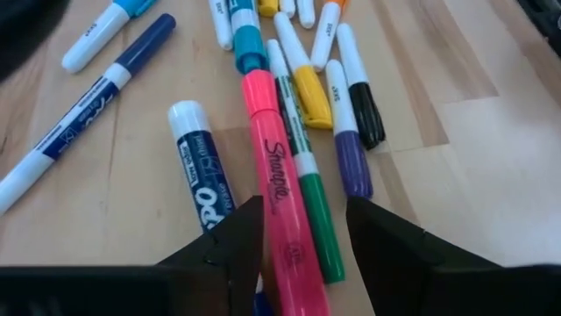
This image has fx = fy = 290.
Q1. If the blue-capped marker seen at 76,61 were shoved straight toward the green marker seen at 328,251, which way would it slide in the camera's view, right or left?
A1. right

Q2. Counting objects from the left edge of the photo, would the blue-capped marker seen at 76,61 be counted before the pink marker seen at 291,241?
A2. yes

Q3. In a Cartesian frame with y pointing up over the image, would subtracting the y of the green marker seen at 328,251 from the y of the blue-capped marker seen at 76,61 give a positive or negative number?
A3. positive

